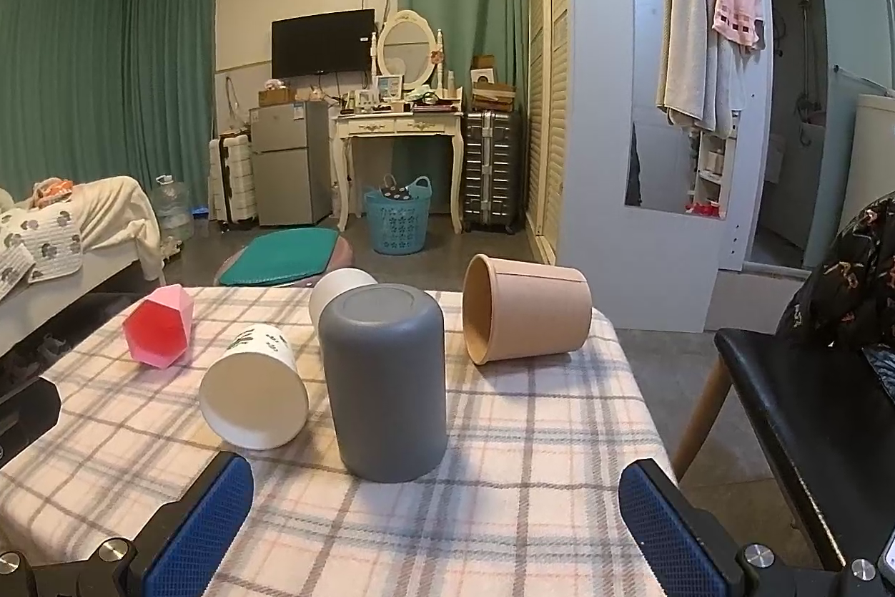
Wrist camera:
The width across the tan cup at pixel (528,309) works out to 75 millimetres.
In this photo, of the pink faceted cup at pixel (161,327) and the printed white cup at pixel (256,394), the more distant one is the pink faceted cup.
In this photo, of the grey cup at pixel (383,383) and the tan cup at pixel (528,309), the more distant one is the tan cup.
